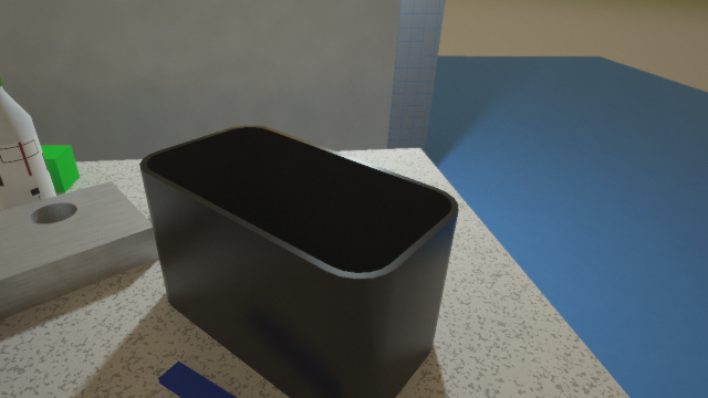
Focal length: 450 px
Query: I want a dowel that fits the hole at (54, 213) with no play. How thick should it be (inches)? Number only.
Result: 1.9
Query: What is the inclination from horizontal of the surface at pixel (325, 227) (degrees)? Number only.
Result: 90
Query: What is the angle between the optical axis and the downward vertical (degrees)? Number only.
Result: 60
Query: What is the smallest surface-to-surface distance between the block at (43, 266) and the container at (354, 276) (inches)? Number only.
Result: 2.0
